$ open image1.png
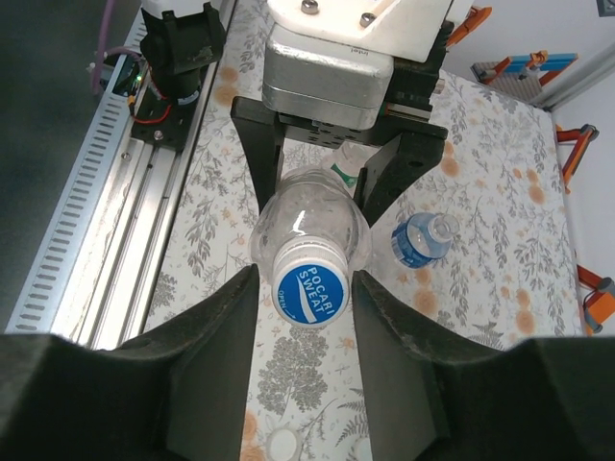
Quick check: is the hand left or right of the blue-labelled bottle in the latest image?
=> left
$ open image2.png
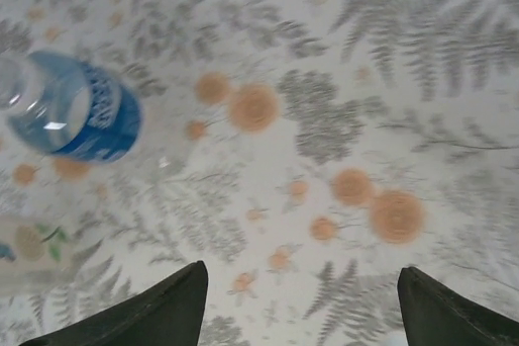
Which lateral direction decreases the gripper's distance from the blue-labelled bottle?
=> left
